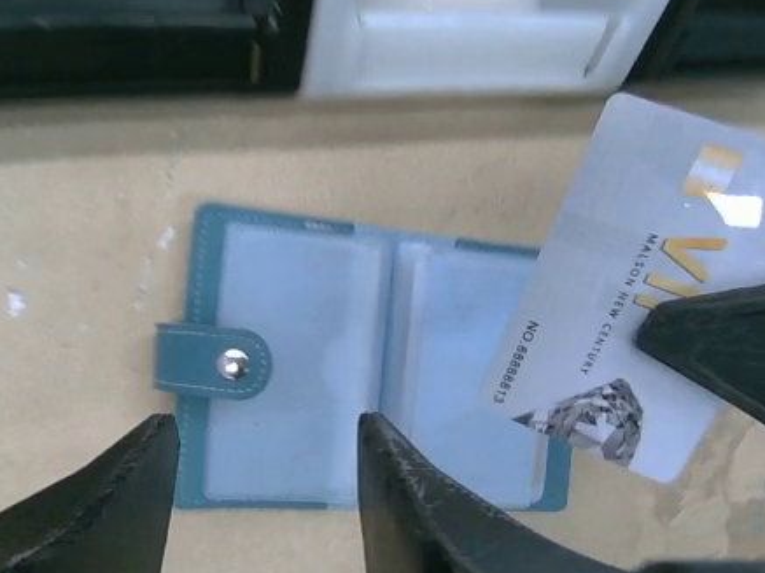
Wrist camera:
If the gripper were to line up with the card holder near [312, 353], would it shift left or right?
right
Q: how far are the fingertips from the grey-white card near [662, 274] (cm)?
10.0
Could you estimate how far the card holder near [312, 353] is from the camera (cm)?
24.9
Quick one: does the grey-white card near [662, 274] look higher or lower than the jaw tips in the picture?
higher
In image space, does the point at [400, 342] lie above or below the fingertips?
above
